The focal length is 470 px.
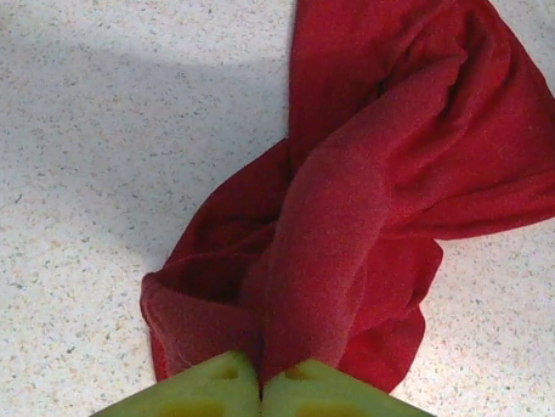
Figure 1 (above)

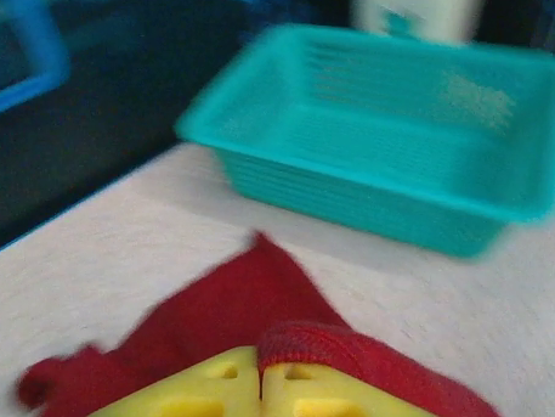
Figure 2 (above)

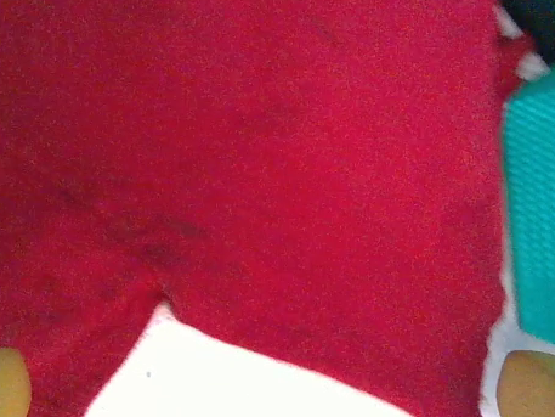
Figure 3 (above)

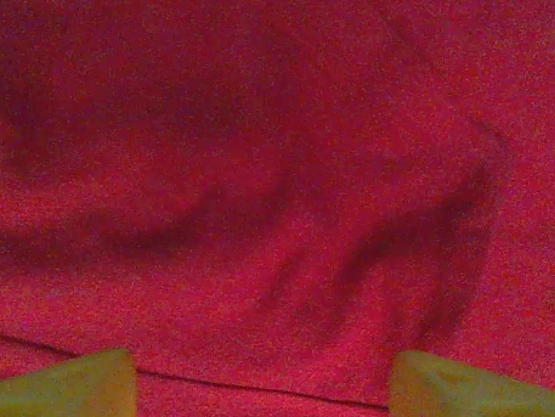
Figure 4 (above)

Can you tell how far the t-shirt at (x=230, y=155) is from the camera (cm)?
14.9

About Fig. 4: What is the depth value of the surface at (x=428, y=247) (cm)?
17.1

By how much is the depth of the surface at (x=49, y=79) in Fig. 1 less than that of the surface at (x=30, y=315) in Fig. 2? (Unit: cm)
8.6

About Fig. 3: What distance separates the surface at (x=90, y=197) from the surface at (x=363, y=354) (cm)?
23.4

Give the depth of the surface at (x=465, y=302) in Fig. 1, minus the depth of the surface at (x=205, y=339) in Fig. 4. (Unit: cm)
27.2

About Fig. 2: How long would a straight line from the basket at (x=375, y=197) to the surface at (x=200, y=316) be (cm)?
19.3

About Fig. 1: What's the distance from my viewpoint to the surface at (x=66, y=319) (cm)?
32.8

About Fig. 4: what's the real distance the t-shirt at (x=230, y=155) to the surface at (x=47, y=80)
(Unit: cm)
5.7

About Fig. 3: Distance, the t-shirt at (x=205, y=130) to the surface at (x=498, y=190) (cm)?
37.8

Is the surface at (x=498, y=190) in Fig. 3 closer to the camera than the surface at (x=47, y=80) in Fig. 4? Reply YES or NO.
NO

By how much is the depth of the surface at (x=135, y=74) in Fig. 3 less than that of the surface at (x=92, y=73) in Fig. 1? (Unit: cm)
13.1

